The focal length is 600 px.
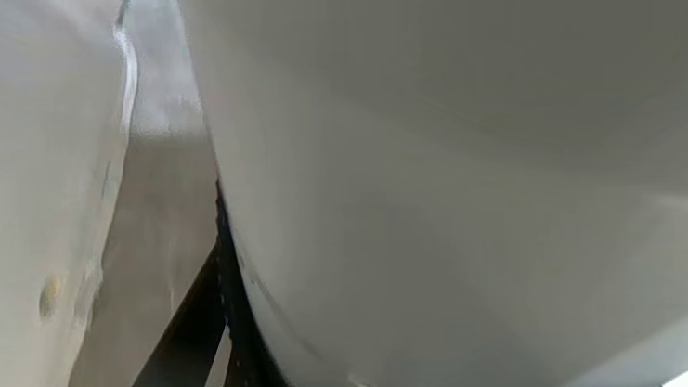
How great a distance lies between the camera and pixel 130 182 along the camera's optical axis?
0.30 metres

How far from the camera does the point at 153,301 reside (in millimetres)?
290

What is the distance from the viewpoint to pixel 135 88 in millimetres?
313

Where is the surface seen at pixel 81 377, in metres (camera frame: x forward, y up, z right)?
(0.277, -0.088, -0.127)

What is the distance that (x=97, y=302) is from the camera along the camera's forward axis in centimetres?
28.7

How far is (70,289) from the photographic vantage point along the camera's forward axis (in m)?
0.28

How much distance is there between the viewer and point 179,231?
0.983 ft

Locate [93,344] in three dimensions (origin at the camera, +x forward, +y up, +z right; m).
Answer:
(0.281, -0.073, -0.122)

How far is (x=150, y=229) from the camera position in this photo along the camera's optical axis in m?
0.30

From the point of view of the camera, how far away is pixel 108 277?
11.43 inches

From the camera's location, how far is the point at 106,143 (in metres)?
0.30
